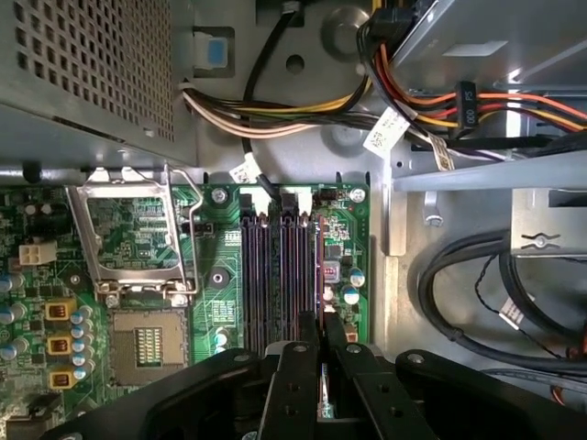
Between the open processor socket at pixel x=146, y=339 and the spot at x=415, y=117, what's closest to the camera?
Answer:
The spot at x=415, y=117
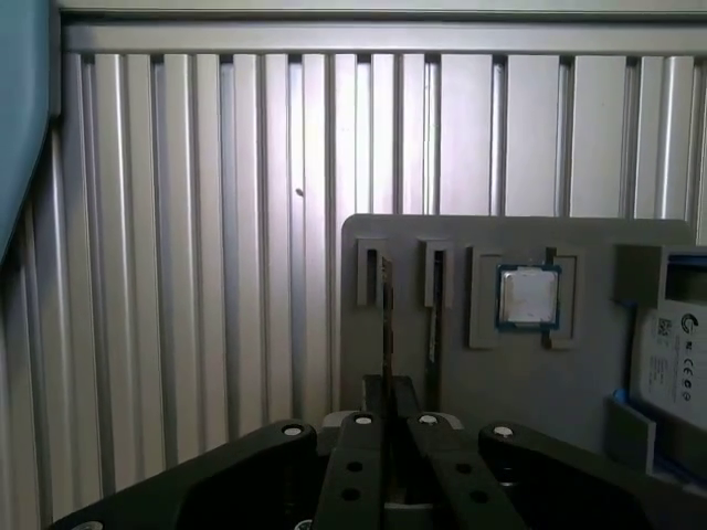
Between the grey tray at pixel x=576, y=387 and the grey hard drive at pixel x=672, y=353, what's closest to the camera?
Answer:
The grey hard drive
